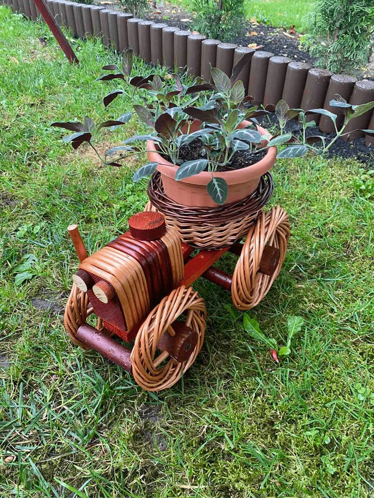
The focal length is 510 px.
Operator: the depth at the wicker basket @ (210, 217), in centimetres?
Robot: 90.5
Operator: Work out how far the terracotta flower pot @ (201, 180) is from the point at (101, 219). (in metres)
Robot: 0.512
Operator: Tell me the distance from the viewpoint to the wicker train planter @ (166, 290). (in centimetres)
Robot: 86.7
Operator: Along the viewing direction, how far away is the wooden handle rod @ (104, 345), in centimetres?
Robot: 87.6
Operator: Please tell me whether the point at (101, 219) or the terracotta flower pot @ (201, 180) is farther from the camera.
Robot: point at (101, 219)
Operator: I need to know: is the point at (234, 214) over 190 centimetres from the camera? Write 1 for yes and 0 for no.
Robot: 0
